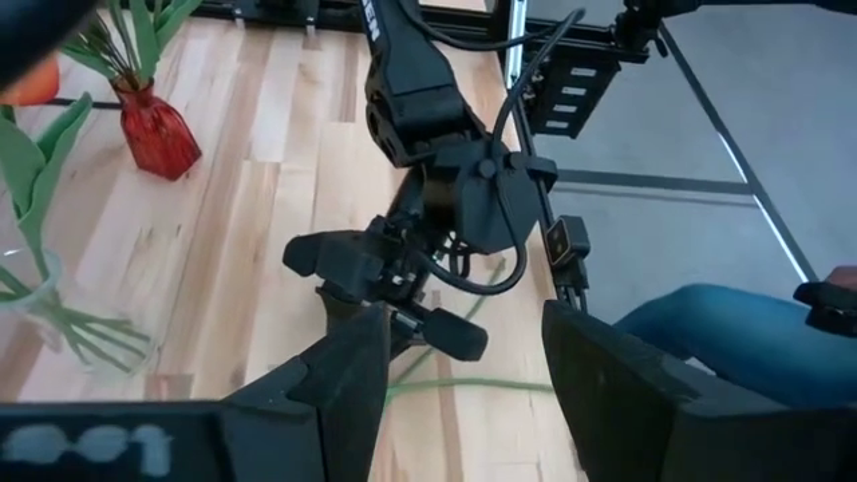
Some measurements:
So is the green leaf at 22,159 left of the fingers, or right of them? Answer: left
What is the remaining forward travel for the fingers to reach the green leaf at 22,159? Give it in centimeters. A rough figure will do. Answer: 11
